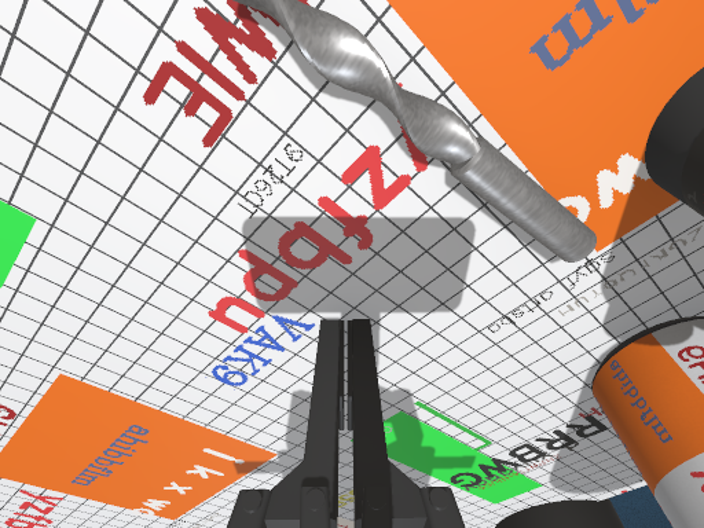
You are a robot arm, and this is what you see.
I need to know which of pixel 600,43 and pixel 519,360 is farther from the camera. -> pixel 519,360
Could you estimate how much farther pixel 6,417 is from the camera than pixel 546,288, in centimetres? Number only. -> 3.8
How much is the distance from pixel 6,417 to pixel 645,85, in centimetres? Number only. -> 27.8
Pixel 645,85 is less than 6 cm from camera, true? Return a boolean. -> False
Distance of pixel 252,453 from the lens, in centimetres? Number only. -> 21.0
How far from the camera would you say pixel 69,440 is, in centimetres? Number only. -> 19.5
